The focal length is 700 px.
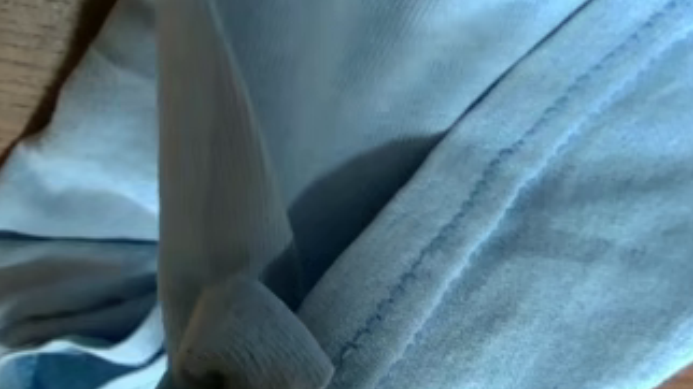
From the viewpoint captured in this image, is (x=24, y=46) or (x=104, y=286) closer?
(x=24, y=46)

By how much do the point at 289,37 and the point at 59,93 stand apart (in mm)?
64

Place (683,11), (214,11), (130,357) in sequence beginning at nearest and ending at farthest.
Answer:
(214,11) → (683,11) → (130,357)

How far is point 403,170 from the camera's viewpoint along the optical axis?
14.6 cm

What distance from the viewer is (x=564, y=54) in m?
0.14

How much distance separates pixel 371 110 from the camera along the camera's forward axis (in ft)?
0.45

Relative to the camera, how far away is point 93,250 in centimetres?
16.8

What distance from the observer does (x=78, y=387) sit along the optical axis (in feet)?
0.54

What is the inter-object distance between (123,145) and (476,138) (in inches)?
2.95

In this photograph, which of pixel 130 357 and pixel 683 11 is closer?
pixel 683 11

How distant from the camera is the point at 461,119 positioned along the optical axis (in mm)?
144

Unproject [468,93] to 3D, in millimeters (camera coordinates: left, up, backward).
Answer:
(-23, 20, -140)

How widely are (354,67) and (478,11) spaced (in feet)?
0.08

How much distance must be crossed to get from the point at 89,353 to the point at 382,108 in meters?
0.09

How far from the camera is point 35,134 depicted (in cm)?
16.2

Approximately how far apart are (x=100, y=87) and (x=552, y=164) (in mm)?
97

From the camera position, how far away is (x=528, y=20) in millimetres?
133

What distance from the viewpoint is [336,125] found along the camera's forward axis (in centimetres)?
13.7

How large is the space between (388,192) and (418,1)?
0.133 feet

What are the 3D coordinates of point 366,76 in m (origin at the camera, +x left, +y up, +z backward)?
(-0.003, 0.022, -0.133)

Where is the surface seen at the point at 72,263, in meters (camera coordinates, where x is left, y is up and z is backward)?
(0.069, -0.018, -0.168)

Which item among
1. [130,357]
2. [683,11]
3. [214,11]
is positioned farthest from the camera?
[130,357]

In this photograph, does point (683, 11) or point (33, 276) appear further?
point (33, 276)
